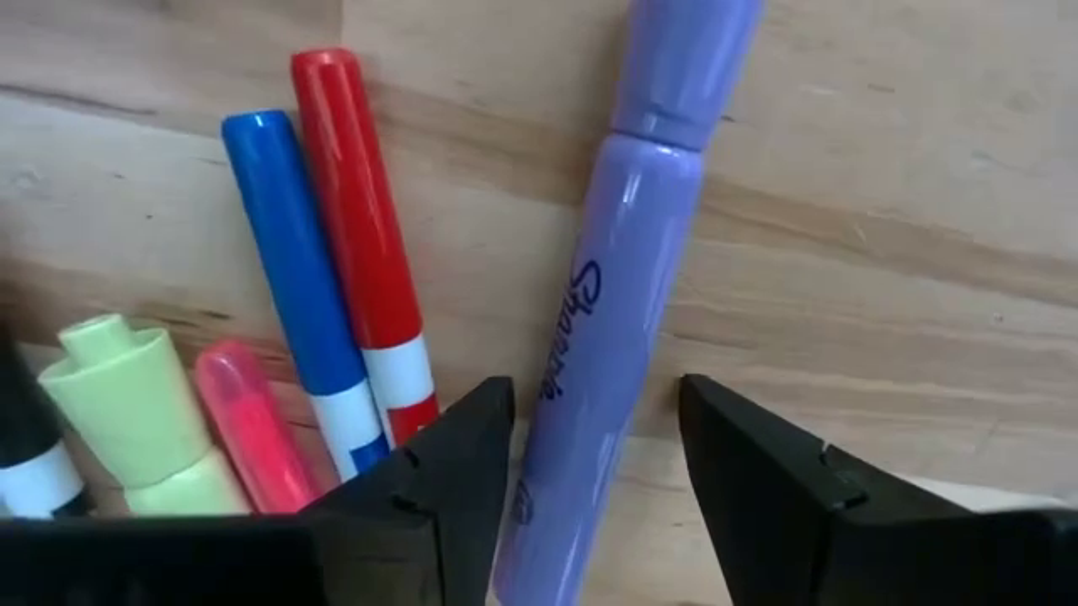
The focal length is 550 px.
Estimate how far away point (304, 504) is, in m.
0.109
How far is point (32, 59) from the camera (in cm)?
8.5
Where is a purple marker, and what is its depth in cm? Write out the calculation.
Location: (590, 339)
Endpoints: (567, 283), (662, 312)
Span in the image = sqrt((662 - 567)^2 + (312 - 283)^2) = 99 px
Physical span: about 1.7 cm
Distance from the camera = focal length * physical span / span in the image = 550 * 1.7 / 99 = 9.4 cm
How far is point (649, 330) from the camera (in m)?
0.093
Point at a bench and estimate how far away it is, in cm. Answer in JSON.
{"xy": [876, 202], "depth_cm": 10.2}
